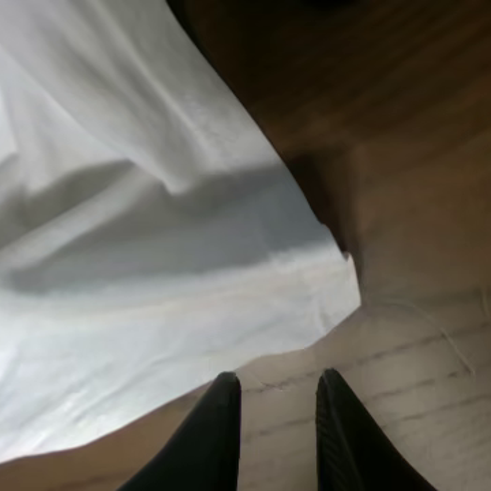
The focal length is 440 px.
What depth would a depth sensor at the camera report for the cloth near column 93, row 254?
(A) 3.5 inches (B) 6.0 inches

B

Tell me which way, left or right, the TCP should go for the cloth near column 93, row 254.
(A) left (B) right

A

Looking at the wrist camera feed, what's the up/down separation between the cloth near column 93, row 254 and the gripper's pointing line? [inches]

up by 0.2 inches

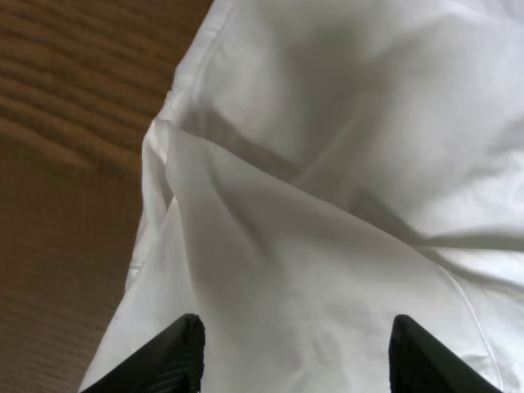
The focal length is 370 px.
What depth would a depth sensor at the camera report for the cloth near column 398, row 143?
(A) 8.3 inches (B) 1.9 inches (C) 17.6 inches (D) 4.0 inches

A

Tell me which way, left or right, the TCP should go for the cloth near column 398, row 143.
(A) left (B) right

B

Looking at the wrist camera feed, what's the up/down separation between the cloth near column 398, row 143 and the gripper's pointing line? [inches]

up by 0.4 inches

